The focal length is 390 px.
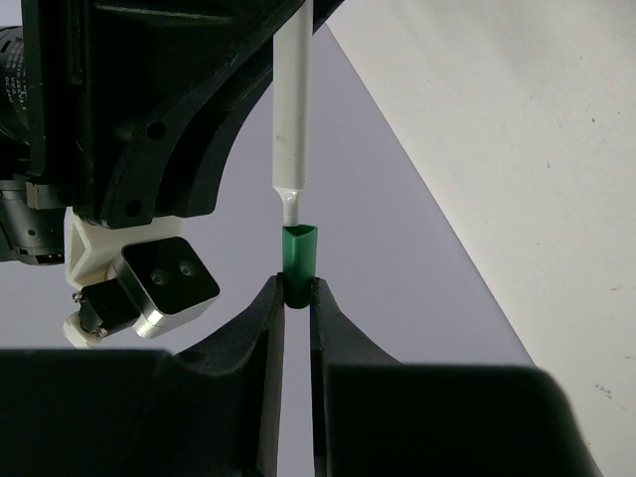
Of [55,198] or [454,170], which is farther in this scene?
[454,170]

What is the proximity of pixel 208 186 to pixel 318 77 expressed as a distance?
693 mm

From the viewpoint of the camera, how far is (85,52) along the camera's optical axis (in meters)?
0.127

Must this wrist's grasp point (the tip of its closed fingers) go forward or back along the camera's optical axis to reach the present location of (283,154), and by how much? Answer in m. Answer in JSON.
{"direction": "back", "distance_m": 0.022}

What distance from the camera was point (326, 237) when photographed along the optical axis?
0.718 m

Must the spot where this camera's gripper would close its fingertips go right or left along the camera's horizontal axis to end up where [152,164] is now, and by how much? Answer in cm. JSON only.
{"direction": "left", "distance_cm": 5.5}

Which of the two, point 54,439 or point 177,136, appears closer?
point 54,439

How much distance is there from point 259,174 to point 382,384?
2.459ft

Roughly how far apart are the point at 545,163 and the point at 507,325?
0.378m

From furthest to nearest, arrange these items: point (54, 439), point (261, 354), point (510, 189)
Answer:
point (510, 189) → point (261, 354) → point (54, 439)

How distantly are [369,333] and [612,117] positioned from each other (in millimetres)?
489

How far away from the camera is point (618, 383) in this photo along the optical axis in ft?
1.379

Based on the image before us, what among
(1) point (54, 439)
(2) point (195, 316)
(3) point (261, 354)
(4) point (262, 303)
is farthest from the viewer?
(2) point (195, 316)

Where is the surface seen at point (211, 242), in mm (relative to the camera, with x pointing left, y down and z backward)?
(201, 4, -742)

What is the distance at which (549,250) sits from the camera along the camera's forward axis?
421mm

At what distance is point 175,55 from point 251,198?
62.5cm

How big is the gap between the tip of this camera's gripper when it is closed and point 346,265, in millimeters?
557

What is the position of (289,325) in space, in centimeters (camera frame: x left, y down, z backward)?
(4.8, 14.9, -69.0)

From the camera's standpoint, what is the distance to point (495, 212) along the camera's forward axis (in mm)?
497

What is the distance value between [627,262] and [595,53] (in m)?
0.173

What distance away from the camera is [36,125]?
136 millimetres

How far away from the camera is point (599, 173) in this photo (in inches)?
11.76

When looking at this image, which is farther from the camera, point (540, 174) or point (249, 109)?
point (540, 174)

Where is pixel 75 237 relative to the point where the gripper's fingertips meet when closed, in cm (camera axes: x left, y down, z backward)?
(9.6, -1.9, -1.4)

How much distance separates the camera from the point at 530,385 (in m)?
0.033

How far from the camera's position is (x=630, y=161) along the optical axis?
0.268 m

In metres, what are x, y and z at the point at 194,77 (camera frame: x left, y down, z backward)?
(0.040, -0.054, -0.127)
